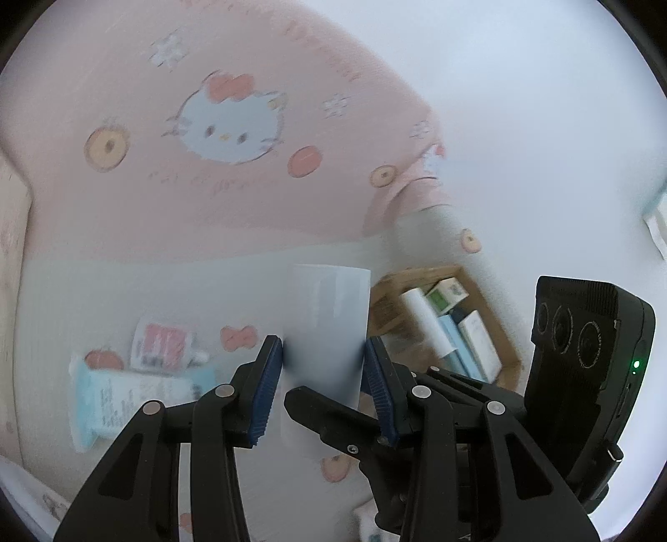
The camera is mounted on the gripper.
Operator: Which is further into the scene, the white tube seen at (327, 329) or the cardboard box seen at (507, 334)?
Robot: I'd go with the cardboard box.
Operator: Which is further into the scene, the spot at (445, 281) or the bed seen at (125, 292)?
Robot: I'd go with the spot at (445, 281).
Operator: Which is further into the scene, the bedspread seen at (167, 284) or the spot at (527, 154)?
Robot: I'd go with the spot at (527, 154).
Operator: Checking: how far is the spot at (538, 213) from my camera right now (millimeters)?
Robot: 474 millimeters.
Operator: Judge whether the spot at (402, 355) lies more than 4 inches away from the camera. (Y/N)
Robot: Y
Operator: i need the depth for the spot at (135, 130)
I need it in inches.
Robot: I'd estimate 9.5 inches.
